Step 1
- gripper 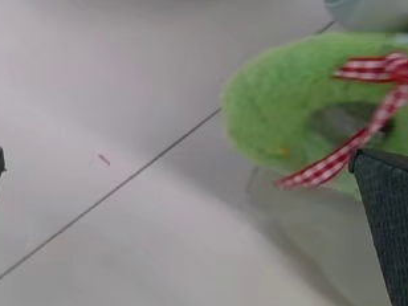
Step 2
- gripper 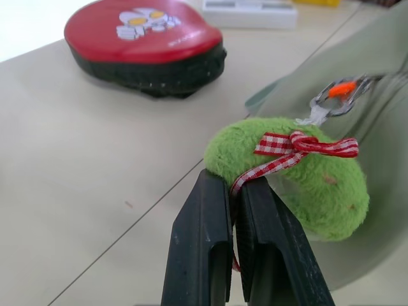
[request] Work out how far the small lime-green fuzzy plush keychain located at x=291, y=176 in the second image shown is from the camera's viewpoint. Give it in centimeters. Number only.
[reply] 8.8
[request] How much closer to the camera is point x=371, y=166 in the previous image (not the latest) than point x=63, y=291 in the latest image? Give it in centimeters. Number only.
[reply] 9.1
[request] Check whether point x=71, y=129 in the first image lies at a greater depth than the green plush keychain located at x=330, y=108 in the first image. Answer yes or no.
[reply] Yes.
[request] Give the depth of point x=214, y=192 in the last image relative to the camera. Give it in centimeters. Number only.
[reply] 7.0
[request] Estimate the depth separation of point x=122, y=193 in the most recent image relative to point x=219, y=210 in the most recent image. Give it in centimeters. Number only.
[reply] 18.9
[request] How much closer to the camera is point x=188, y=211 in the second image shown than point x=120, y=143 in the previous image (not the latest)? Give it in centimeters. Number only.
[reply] 23.9
